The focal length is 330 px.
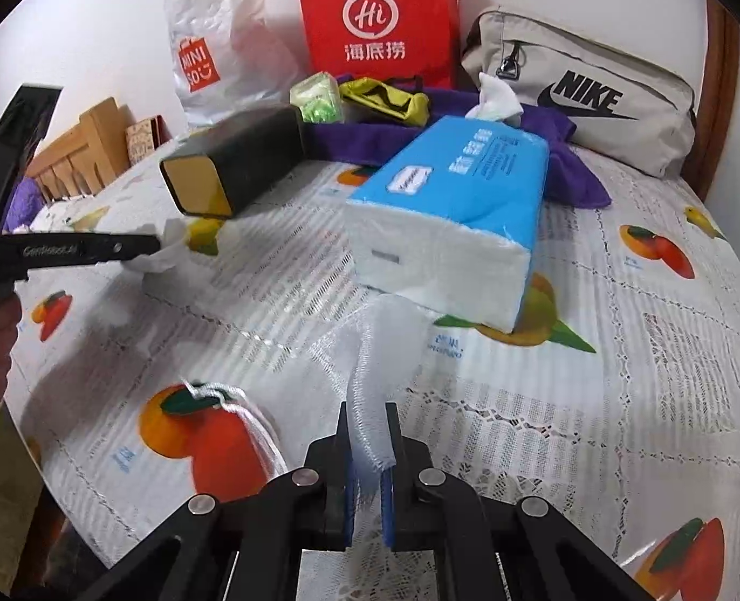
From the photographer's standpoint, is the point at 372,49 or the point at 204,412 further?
the point at 372,49

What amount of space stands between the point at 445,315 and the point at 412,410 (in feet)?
0.18

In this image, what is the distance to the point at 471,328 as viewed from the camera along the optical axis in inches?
6.33

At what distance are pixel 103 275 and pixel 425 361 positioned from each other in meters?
0.28

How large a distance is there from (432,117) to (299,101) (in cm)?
16.8

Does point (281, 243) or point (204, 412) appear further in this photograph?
point (281, 243)

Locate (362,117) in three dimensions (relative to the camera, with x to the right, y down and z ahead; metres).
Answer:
(-0.009, -0.231, 0.373)

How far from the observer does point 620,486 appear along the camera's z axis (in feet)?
0.31

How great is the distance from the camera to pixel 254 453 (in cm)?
12.4

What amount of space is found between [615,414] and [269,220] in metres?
0.26

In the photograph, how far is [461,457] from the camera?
11.7 centimetres

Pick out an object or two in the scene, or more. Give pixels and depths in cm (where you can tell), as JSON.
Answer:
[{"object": "mesh bag", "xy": [378, 349]}, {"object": "tissue pack", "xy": [453, 220], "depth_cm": 13.2}, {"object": "tin", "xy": [238, 160], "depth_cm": 23.2}]

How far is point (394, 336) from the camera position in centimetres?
15.0

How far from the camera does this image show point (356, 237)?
0.16 m

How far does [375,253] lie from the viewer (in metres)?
0.16

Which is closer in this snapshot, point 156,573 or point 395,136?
point 156,573

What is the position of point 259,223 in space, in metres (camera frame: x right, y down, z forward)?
(-0.085, -0.061, 0.243)

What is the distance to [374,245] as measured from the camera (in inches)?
6.31
